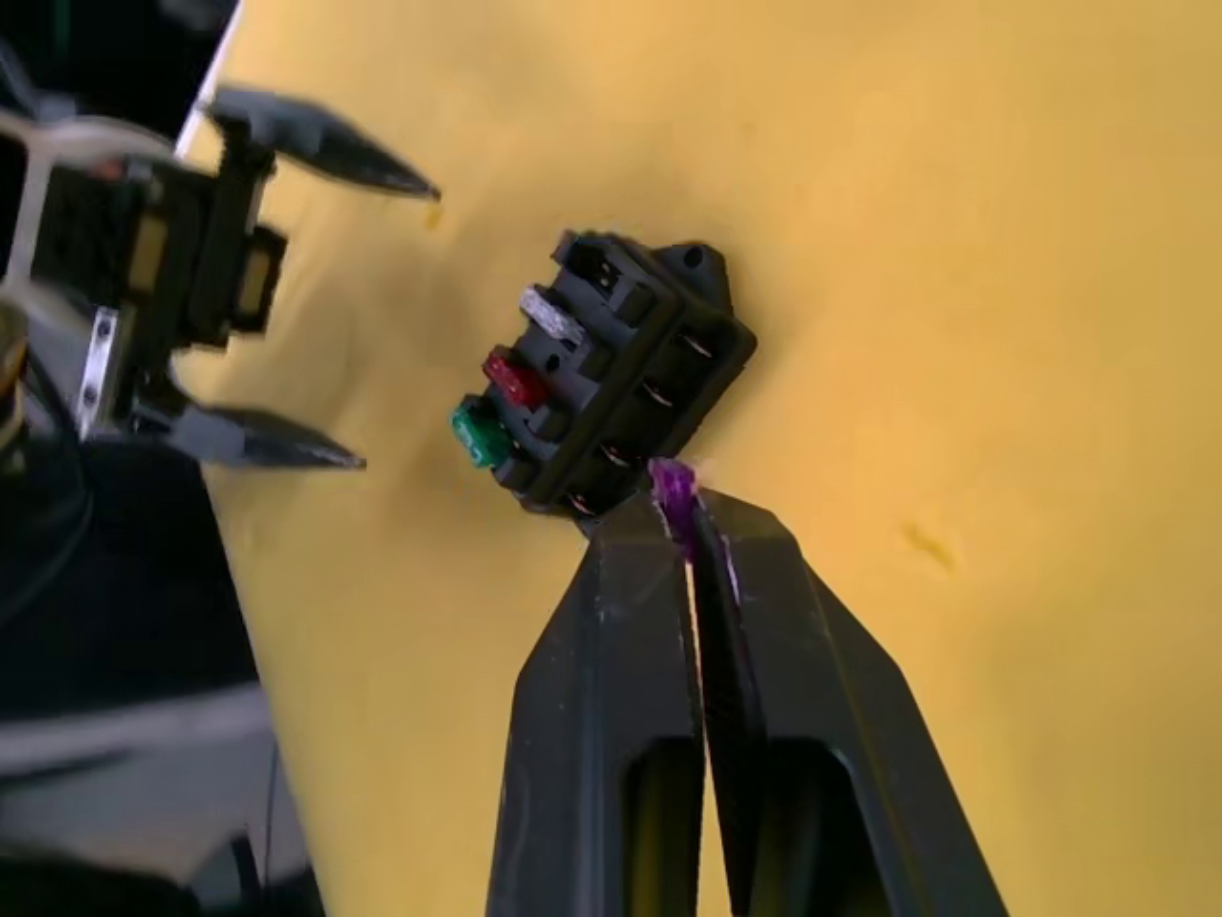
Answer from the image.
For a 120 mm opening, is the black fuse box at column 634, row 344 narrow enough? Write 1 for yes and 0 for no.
1
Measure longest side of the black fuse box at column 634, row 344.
77 mm
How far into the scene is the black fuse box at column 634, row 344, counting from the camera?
166 mm
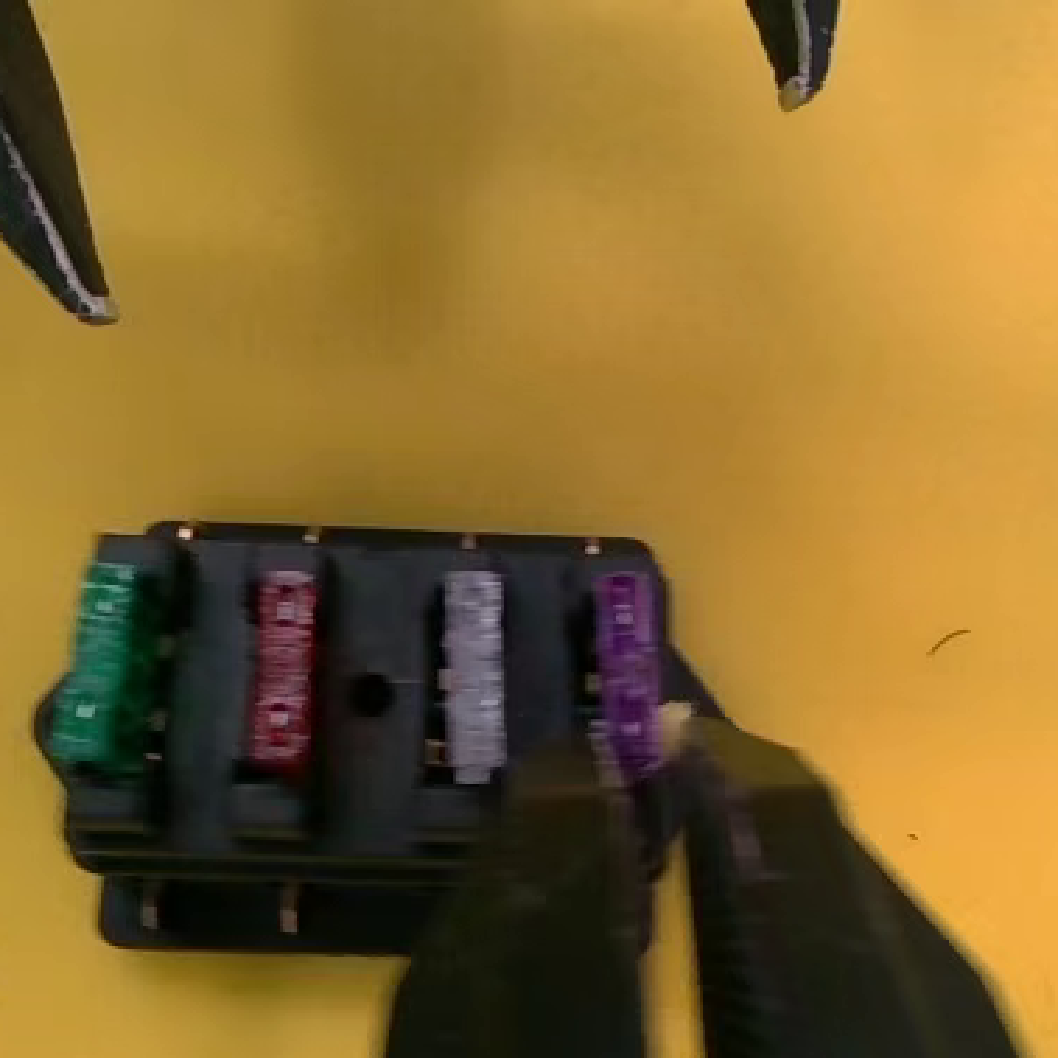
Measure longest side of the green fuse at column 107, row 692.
22 mm
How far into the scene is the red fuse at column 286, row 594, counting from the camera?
121 mm
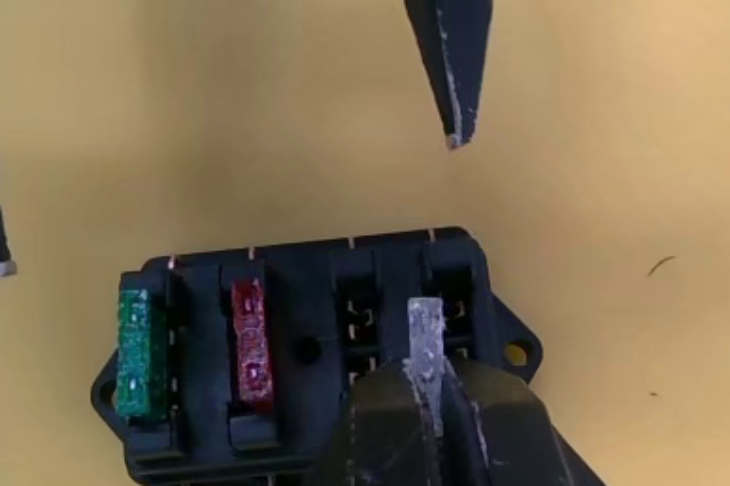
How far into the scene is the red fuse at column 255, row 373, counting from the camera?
123 mm
